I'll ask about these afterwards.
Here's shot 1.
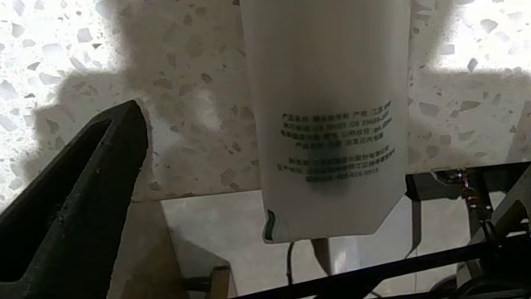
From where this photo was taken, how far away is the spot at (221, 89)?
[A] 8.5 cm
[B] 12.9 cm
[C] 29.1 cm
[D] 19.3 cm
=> B
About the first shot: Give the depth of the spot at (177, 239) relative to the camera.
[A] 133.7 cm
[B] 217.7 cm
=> A
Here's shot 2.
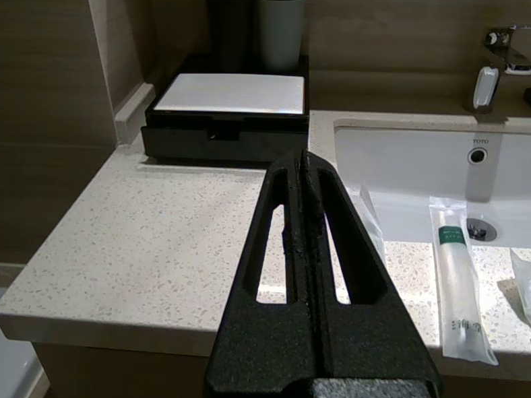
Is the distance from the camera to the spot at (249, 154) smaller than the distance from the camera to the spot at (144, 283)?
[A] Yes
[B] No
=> B
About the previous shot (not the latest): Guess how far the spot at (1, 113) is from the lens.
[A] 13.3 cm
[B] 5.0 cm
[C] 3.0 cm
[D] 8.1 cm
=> A
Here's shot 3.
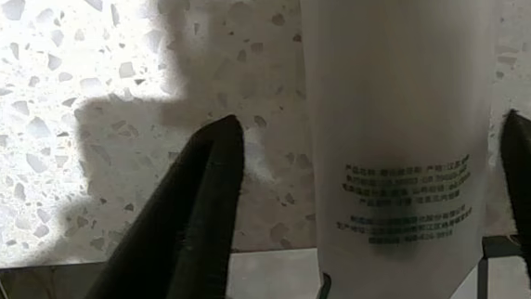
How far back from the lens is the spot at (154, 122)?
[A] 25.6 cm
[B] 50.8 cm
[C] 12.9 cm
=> C
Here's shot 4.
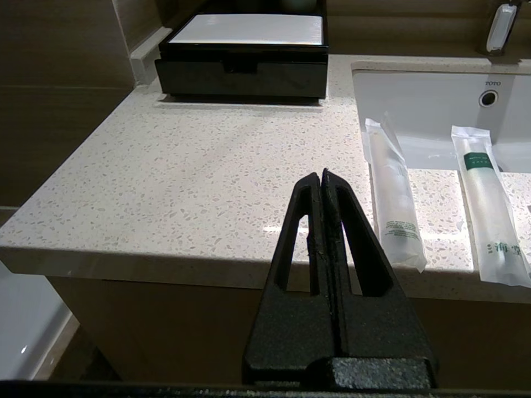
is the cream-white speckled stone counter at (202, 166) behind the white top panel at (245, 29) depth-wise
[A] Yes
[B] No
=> B
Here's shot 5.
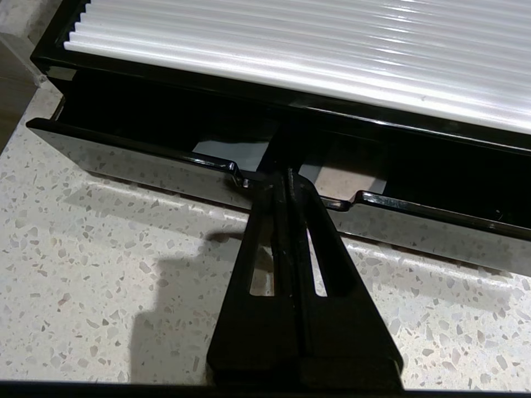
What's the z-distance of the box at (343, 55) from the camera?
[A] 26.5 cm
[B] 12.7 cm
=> B
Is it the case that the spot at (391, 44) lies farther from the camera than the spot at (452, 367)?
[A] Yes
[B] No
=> B
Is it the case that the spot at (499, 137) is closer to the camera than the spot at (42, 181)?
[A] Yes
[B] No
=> A
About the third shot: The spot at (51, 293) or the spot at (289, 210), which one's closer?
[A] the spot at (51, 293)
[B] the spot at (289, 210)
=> B
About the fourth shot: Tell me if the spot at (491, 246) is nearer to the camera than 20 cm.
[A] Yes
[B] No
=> B
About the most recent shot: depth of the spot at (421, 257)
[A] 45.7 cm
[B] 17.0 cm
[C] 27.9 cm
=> B
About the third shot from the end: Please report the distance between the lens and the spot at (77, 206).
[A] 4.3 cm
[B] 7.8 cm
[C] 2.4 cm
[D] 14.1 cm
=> D
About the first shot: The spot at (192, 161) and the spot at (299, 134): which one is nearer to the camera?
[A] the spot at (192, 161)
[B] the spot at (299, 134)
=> B
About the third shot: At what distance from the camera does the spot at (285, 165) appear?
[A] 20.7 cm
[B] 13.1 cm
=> B
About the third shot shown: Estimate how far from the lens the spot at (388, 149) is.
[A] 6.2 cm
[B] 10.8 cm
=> B
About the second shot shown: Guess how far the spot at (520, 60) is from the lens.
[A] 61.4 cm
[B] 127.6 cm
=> A
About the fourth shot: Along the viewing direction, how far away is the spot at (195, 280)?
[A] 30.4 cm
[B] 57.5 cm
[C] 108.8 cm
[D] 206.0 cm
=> A
